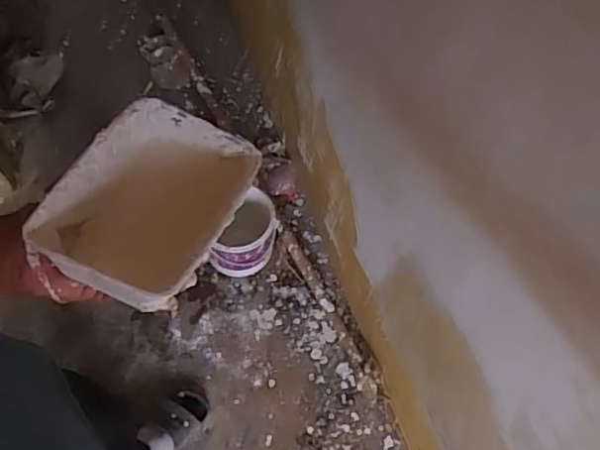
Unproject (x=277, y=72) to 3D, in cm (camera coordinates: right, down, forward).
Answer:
(-5.4, -36.7, 140.3)

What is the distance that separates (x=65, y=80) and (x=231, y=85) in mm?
462

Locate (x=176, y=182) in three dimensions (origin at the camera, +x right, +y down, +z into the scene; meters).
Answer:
(-0.109, -0.037, 0.512)

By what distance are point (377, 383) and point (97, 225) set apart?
3.341ft

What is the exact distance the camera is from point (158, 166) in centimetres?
50.8

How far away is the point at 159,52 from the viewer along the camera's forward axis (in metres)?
1.67

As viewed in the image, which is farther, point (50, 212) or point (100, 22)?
point (100, 22)

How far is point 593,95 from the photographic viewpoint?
483 mm

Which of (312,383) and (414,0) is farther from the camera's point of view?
(312,383)

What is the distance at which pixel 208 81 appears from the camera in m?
1.68

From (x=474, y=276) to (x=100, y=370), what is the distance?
3.043ft

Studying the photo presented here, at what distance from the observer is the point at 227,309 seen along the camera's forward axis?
1.42m

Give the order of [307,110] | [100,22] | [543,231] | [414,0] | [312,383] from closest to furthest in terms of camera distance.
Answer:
[543,231] → [414,0] → [307,110] → [312,383] → [100,22]

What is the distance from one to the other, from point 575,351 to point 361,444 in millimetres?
809

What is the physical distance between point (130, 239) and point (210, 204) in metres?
0.07

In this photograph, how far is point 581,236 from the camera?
0.53 metres

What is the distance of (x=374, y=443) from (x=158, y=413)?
0.49m

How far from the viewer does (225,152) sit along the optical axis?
51.0 cm

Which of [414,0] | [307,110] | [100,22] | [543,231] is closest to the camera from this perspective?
[543,231]

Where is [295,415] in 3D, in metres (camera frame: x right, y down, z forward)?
(-0.010, 0.439, 1.338)

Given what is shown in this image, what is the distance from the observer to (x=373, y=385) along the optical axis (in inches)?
53.75

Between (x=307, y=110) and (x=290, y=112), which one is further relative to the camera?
(x=290, y=112)

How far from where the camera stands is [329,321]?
1.42m
